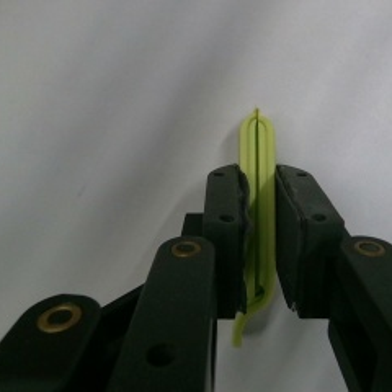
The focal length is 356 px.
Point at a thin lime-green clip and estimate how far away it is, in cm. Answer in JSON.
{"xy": [260, 203], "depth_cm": 9.6}
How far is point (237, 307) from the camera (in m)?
0.083
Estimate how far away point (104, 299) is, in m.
0.112
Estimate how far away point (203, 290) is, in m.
0.062
